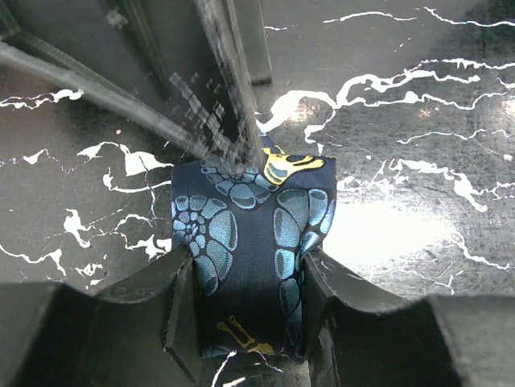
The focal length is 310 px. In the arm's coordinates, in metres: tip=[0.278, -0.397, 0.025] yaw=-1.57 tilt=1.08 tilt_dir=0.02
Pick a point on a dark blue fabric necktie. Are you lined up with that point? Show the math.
Dark blue fabric necktie: at (249, 225)
Spot straight below the gripper: (254, 237)
Offset right in the picture ~ 0.000 m
Offset up in the picture ~ 0.002 m
Picture right, in the arm's axes = (cos(yaw), sin(yaw)) = (cos(-1.57), sin(-1.57)) = (0.001, -1.000)
Picture up, in the arm's axes = (-sin(yaw), cos(yaw)) = (1.000, 0.001)
Move = offset right * picture right + offset up * picture up = 0.000 * (0.001, -1.000) + 0.002 * (1.000, 0.001) = (0.002, 0.000) m
Goal = tip + move = (0.278, -0.397) + (0.002, 0.000) = (0.280, -0.397) m
Distance to move = sqrt(0.002**2 + 0.000**2) = 0.002 m
Lined up (within 0.02 m)? 0.002 < 0.02, so yes
